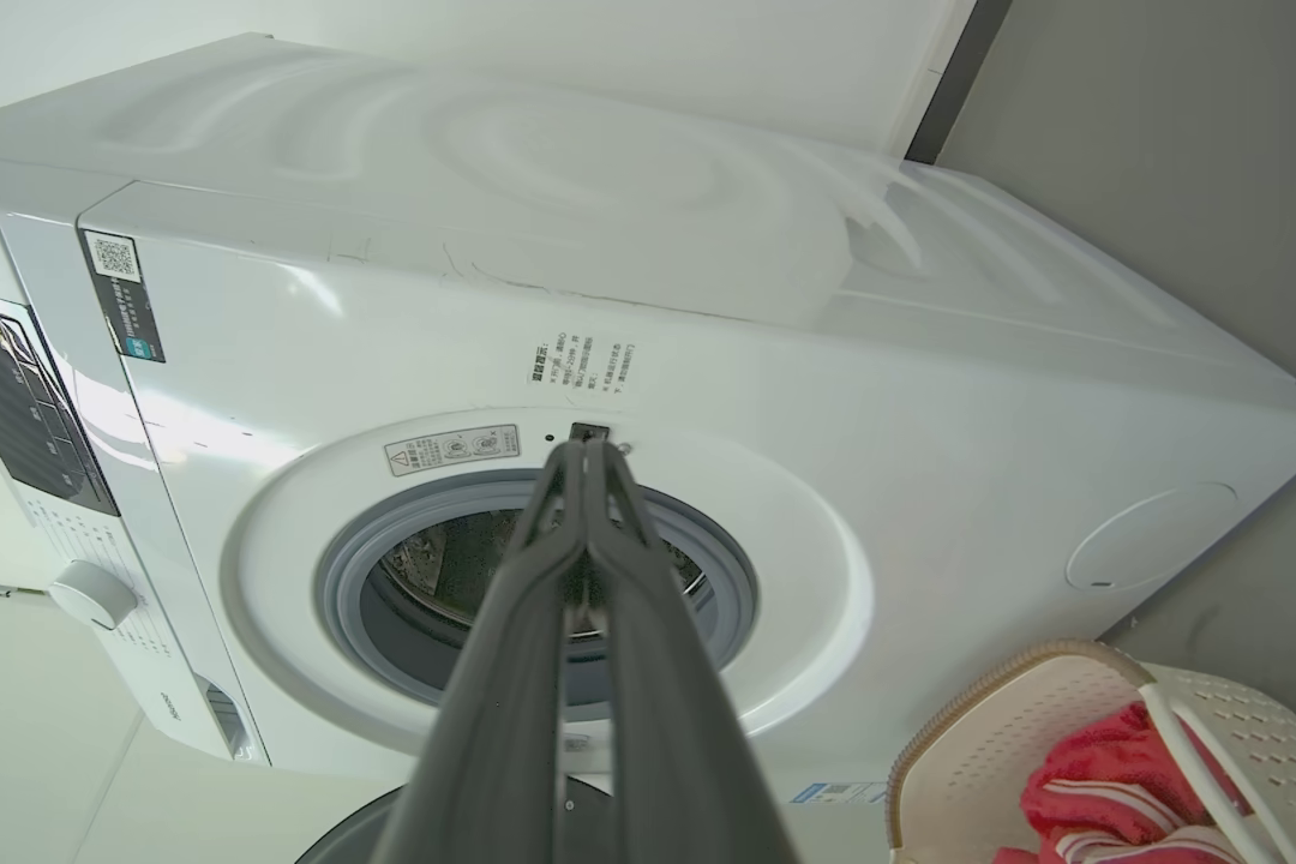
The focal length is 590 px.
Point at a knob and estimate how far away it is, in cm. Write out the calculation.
Pixel: (88, 592)
Endpoints: (65, 570), (119, 620)
Span in the image = √((119 − 65)² + (620 − 570)²) = 74 px
Real span ≈ 5.1 cm
Depth = focal length × real span / span in the image = 590 × 5.1 / 74 = 40.7 cm
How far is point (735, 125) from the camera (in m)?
0.70
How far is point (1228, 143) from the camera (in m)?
0.43
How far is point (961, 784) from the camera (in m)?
0.51
